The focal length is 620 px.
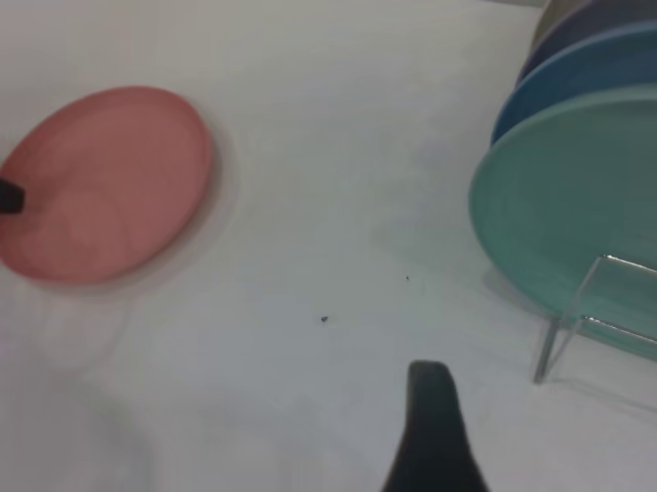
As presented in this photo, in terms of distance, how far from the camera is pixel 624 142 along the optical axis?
264mm

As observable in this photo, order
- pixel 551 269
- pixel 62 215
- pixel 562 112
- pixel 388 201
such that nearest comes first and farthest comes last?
1. pixel 562 112
2. pixel 551 269
3. pixel 388 201
4. pixel 62 215

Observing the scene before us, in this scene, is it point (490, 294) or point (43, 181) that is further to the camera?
point (43, 181)

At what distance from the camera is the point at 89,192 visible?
566mm

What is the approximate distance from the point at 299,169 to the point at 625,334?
27.6cm

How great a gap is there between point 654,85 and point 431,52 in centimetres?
32.9

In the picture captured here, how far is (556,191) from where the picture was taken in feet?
1.021

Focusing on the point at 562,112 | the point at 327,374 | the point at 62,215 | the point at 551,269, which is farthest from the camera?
the point at 62,215

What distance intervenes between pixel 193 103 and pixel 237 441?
331 millimetres

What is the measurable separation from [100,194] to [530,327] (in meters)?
0.381

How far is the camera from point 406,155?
50.4 centimetres

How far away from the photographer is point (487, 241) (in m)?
0.375

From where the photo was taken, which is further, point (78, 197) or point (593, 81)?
point (78, 197)

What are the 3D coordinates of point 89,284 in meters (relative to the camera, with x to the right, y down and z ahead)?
(-0.191, 0.027, 0.516)

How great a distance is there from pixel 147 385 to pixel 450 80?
0.347 meters

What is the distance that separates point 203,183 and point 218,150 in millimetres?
48

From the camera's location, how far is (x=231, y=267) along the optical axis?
1.608 feet

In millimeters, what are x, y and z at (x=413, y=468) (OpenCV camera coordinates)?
(13, 31, 88)

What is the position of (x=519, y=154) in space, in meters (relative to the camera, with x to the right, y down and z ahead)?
(0.094, -0.046, 0.299)

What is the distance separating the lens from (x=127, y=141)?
58.7 cm

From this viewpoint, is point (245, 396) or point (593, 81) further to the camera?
point (245, 396)

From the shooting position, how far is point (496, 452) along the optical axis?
1.229 ft

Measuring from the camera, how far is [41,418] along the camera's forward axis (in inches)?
18.21
